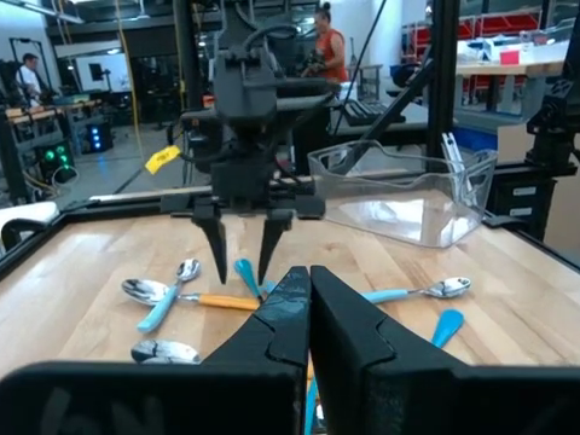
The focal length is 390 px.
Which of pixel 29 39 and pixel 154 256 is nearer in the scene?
pixel 154 256

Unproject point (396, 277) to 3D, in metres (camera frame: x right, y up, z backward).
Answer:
(0.127, -0.072, -0.474)

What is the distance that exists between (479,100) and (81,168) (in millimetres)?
3787

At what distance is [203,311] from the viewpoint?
429 mm

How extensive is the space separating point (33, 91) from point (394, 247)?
4.716 meters

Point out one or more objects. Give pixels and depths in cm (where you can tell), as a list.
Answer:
- clear bin (400,192)
- spoons (197,297): 44.5 cm

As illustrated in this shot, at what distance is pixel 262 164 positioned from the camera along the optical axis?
1.255 ft

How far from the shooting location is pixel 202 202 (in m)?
0.437

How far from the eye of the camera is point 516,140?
2.090m

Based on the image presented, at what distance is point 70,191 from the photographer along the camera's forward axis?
323.2cm

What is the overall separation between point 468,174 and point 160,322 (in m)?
0.425

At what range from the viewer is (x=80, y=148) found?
4292mm

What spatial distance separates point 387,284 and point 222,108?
270 millimetres

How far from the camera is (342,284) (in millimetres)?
92

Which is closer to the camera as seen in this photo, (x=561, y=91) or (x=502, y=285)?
(x=502, y=285)

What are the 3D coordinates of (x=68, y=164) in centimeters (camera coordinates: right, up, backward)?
(-216.0, 51.2, -368.8)

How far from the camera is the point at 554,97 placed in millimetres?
729

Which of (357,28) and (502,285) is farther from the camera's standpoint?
(357,28)
